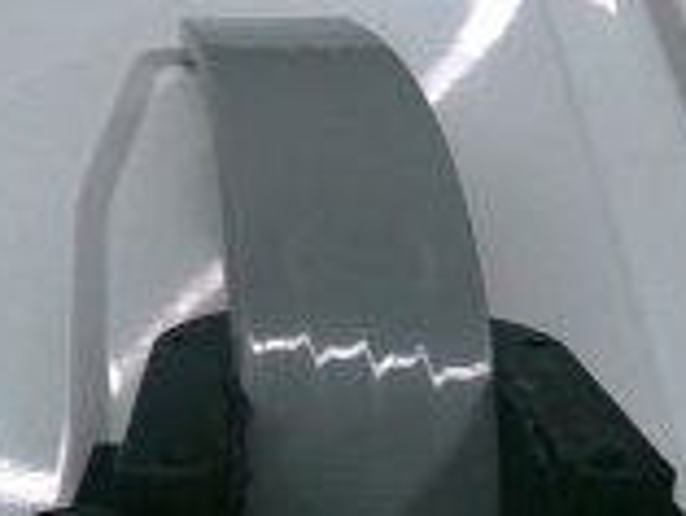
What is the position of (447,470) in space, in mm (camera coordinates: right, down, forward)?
(9, 20, 87)

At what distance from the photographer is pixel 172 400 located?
0.280ft

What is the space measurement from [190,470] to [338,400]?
19mm

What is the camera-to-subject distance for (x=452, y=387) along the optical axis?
9.0 centimetres

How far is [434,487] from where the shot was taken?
8.6cm

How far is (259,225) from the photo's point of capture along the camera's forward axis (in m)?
0.097

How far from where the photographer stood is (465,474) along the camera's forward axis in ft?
0.286

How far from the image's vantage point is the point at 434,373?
0.090m

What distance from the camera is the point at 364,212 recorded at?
9.9 centimetres

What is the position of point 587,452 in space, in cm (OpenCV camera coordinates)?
(2.0, 1.6, 7.8)

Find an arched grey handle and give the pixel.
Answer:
(338, 194)

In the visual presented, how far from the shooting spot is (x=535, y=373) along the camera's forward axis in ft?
0.302
